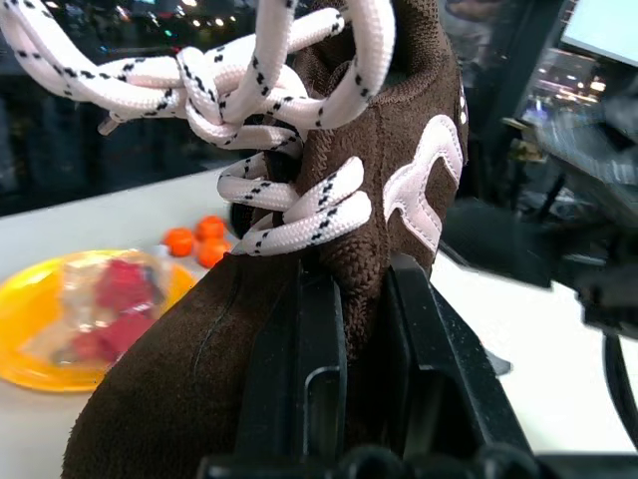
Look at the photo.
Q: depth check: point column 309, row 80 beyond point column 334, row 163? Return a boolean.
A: True
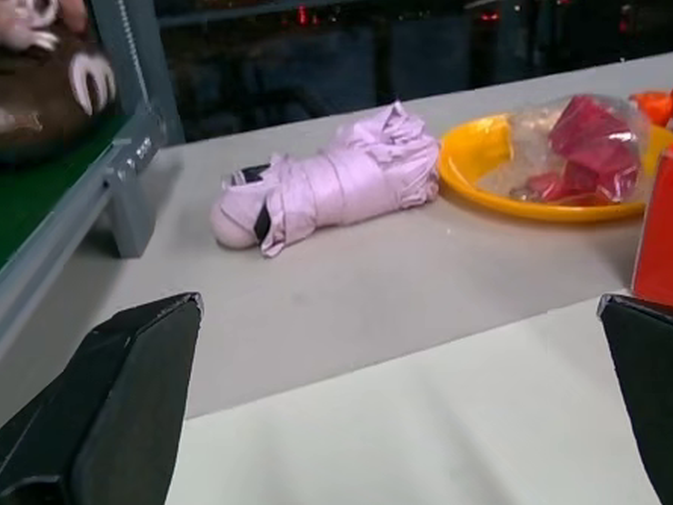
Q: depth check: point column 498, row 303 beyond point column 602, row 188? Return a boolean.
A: False
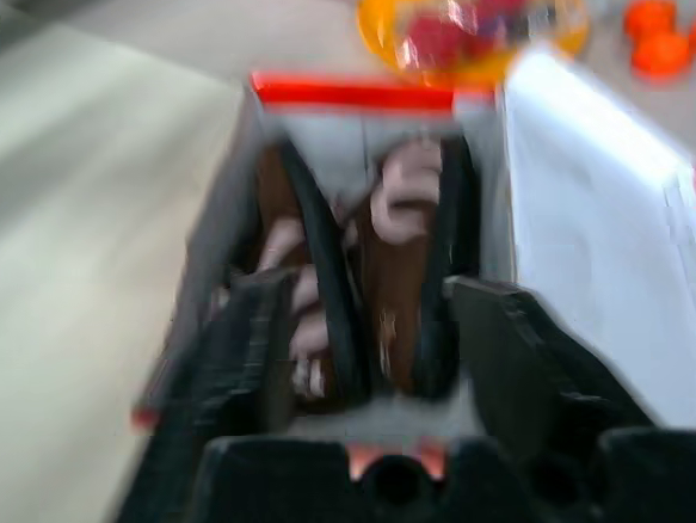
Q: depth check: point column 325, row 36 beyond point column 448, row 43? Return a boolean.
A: True
